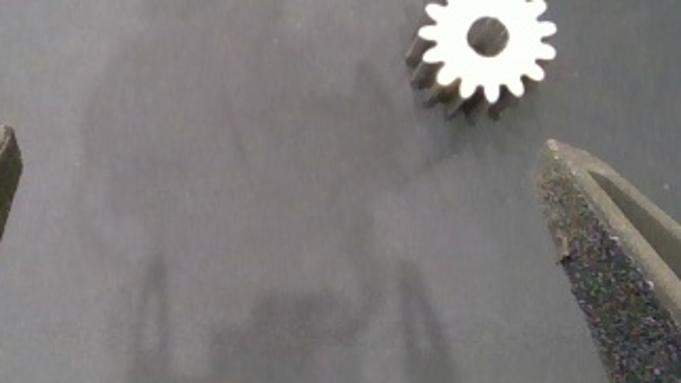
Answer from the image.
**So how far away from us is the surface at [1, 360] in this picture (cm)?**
The camera is 27.1 centimetres from the surface at [1, 360].

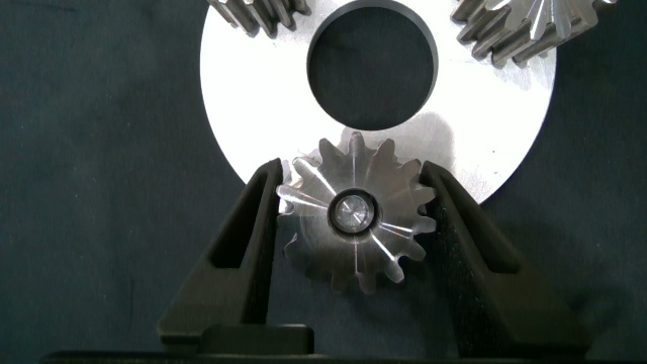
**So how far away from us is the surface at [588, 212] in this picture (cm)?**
The camera is 13.5 centimetres from the surface at [588, 212].

